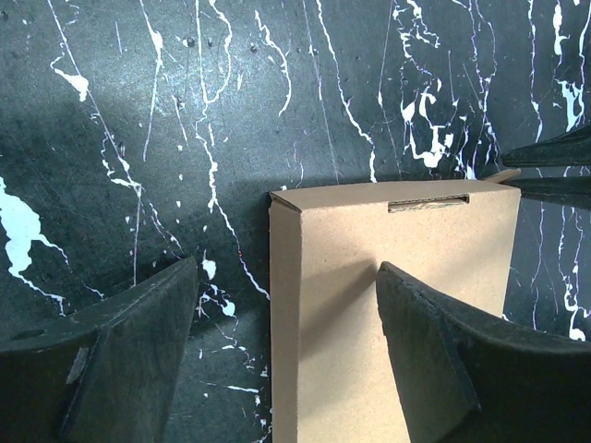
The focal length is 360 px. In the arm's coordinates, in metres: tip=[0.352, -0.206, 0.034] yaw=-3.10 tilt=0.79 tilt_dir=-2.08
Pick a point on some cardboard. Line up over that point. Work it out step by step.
Cardboard: pixel (448, 231)
Going straight down, the gripper lands at: (284, 270)
Gap right in the image ≈ 0.076 m
Gap up in the image ≈ 0.011 m
Image right, in the arm's axes = (cos(yaw), sin(yaw)) = (cos(-3.10), sin(-3.10)) = (-0.999, -0.042)
Image up, in the arm's axes = (-sin(yaw), cos(yaw)) = (0.042, -0.999)
Move = gap right × image right + gap up × image up = 0.076 × (-0.999, -0.042) + 0.011 × (0.042, -0.999) = (-0.075, -0.014) m
Goal = tip + move = (0.352, -0.206) + (-0.075, -0.014) = (0.277, -0.220) m
Length of the move = √((-0.075)² + (-0.014)²) = 0.076 m
Lined up already (within 0.02 m)? 0.076 ≥ 0.02, so no
